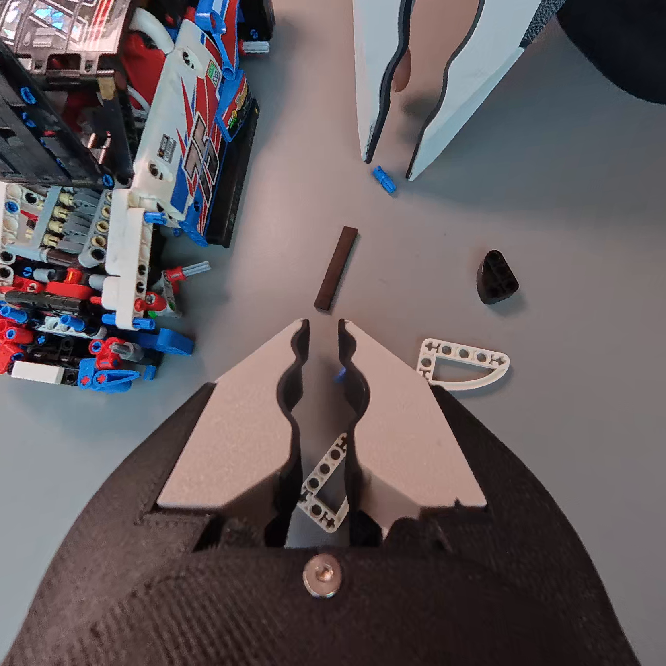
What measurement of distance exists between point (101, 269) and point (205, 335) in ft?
0.22

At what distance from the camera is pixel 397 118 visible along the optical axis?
0.655 ft

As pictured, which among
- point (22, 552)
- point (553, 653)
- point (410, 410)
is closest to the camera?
point (553, 653)

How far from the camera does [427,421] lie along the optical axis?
82 millimetres

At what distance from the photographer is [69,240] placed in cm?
16.1

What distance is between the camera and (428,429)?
0.263ft

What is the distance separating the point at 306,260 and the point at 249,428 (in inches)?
4.70

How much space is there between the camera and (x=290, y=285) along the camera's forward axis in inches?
6.97

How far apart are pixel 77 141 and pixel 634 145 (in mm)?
264

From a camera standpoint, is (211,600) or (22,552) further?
(22,552)

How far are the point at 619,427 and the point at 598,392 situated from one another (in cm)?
1.6

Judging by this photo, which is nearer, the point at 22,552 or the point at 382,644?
the point at 382,644

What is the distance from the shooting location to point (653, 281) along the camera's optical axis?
0.518 ft

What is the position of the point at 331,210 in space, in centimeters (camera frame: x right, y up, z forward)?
(-0.1, 6.8, 18.8)

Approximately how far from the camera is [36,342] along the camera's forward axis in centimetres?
16.3

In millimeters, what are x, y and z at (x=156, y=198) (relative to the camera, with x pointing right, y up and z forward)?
(-81, 61, 151)

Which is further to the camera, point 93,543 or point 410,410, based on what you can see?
point 410,410

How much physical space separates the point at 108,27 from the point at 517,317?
217 millimetres

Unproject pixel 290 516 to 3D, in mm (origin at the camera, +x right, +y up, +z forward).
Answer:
(-20, -85, 142)

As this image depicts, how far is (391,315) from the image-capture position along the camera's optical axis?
0.17 meters

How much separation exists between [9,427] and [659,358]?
0.33 m

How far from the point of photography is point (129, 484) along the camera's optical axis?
6.4 centimetres

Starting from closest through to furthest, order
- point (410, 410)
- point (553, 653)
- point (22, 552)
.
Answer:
point (553, 653), point (410, 410), point (22, 552)
